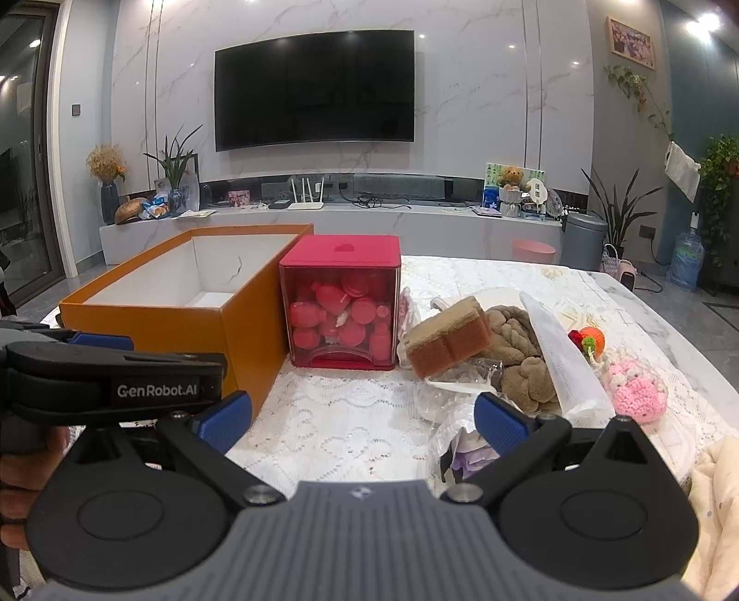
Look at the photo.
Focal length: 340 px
The camera's distance to point (539, 339) comes out to 283 millimetres.
Out of point (390, 45) and the pink crocheted toy @ (638, 393), closest to the camera is the pink crocheted toy @ (638, 393).
The Euclidean distance from the pink crocheted toy @ (638, 393) to the brown plush toy @ (522, 365) measures 128 millimetres.
Looking at the brown plush toy @ (522, 365) and point (400, 41), the one further back is point (400, 41).
The distance from the camera to point (567, 236) is 1582 millimetres.
When point (82, 297) and point (173, 293) are compared by distance to the camera, the closer is point (82, 297).
Point (390, 45) and point (82, 297) are 1891 millimetres apart.
